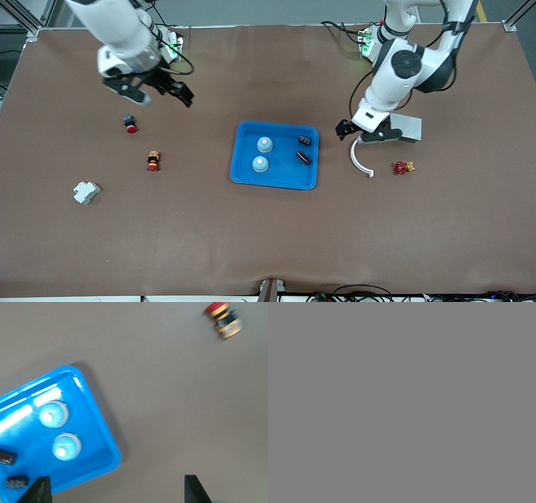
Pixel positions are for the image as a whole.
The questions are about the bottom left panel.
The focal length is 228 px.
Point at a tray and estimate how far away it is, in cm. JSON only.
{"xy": [102, 425], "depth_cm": 51.1}
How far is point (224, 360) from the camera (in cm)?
49.7
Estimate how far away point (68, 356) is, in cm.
52.3
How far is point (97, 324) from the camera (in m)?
0.507
